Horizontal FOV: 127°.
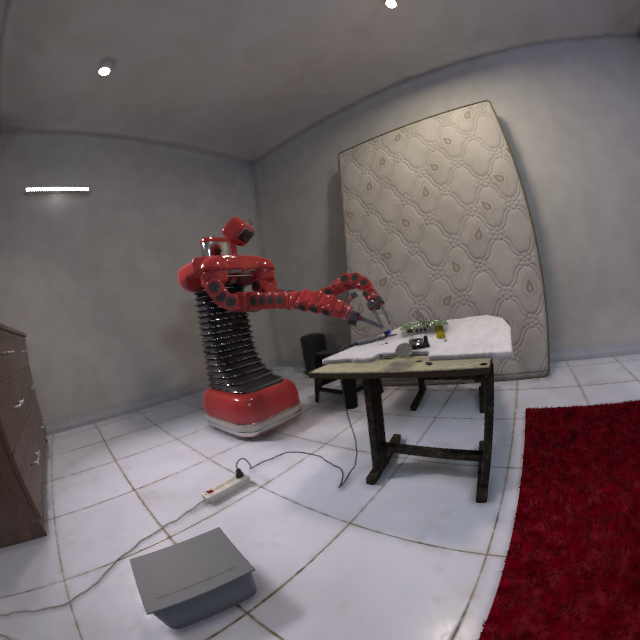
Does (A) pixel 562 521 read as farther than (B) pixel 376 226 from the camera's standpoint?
No

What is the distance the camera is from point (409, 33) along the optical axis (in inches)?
52.53

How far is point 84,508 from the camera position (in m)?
0.695

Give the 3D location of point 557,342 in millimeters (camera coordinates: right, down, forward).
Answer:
(1710, 162, 1587)

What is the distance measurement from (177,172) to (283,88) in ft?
4.483

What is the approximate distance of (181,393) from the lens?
7.897 ft

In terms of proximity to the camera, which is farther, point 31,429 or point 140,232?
point 140,232

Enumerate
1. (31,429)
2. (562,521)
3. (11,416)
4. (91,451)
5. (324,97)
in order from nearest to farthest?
(562,521) → (11,416) → (31,429) → (91,451) → (324,97)

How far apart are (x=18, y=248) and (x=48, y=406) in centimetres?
124.8

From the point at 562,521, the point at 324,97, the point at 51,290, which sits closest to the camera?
the point at 562,521

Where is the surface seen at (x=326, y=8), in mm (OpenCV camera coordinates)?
(43, -2053, 1105)

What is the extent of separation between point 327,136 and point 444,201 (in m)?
1.542

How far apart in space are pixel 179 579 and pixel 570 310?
2431 millimetres

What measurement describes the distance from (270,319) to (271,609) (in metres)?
3.075

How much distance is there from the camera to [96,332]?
1853mm

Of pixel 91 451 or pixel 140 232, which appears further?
pixel 140 232

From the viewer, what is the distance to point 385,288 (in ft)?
6.619

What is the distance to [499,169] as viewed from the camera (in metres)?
1.489

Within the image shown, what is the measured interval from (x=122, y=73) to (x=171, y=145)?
3.911ft

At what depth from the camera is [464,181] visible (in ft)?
5.411

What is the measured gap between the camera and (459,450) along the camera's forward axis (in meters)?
0.770

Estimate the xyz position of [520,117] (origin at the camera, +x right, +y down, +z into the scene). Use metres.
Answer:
(1.532, -1.547, 1.444)

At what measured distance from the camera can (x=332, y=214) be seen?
2659mm
